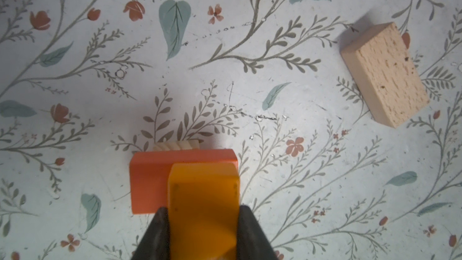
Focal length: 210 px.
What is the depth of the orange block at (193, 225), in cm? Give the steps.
True size ≈ 2.7 cm
Endpoints: (169, 225), (237, 225)
Apparent size = 237 - 169 = 68 px
Depth = focal length × true size / apparent size = 210 × 2.7 / 68 = 8.3 cm
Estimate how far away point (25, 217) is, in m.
0.14
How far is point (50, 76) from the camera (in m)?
0.13
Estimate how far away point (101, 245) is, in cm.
15.2
